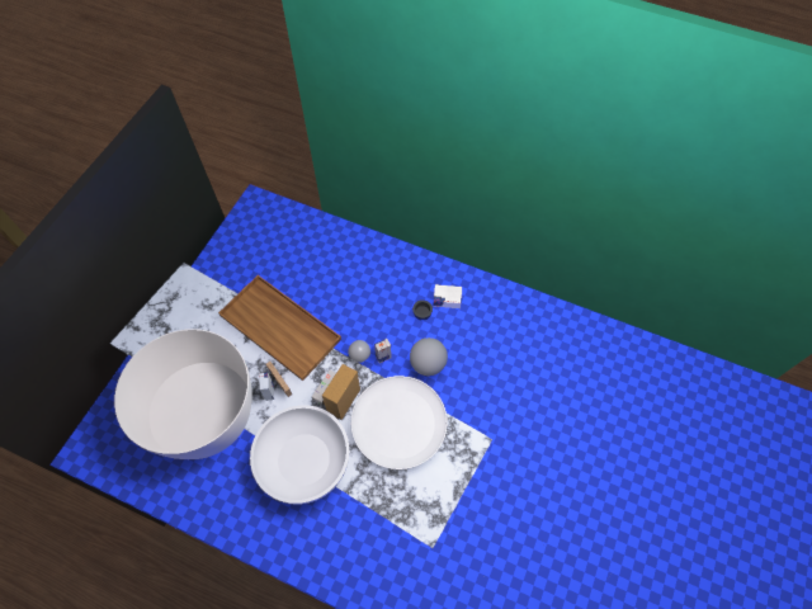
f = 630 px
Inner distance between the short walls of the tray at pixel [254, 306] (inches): 8
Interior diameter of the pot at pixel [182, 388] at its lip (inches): 8
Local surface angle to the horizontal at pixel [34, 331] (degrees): 90
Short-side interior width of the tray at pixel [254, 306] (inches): 4
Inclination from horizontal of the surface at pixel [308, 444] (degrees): 0
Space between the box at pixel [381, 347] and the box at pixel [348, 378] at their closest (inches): 2
